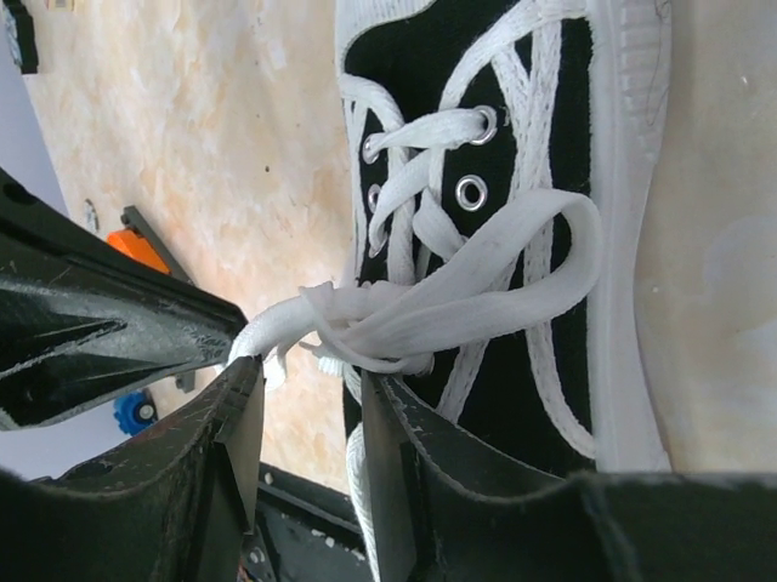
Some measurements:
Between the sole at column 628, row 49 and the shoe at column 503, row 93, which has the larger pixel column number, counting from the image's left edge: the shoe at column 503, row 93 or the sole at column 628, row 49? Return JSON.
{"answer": "the sole"}

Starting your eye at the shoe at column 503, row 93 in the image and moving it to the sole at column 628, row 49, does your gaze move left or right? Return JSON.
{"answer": "right"}

